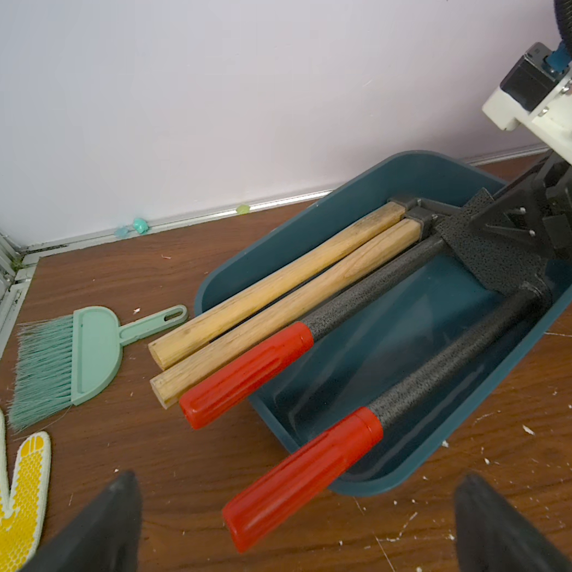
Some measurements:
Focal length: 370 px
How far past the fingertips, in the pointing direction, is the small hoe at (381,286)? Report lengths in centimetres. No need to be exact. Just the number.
25
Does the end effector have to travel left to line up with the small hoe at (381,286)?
No
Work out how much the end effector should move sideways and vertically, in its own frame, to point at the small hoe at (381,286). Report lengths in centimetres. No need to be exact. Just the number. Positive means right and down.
(9, 9)
